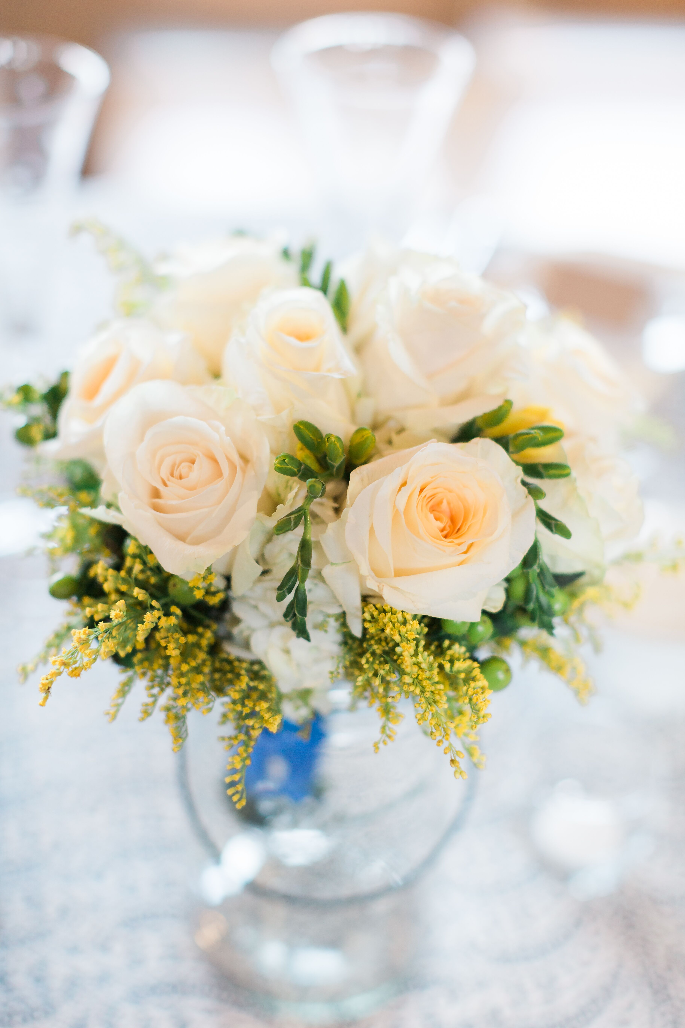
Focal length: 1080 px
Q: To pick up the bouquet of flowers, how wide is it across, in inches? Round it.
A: 7 inches
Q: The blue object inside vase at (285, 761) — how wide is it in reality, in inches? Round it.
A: 1 inch
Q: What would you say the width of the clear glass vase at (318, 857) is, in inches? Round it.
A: 3 inches
